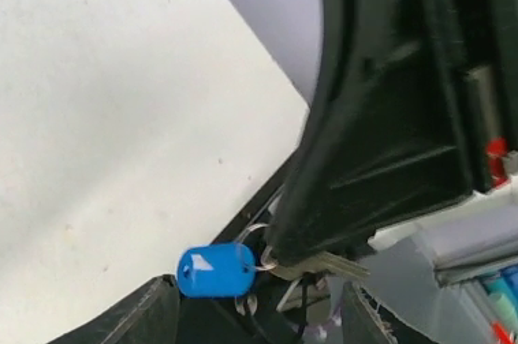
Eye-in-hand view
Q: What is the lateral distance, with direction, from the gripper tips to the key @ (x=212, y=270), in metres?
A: left: 0.021 metres
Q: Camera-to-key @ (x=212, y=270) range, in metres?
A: 0.220 metres
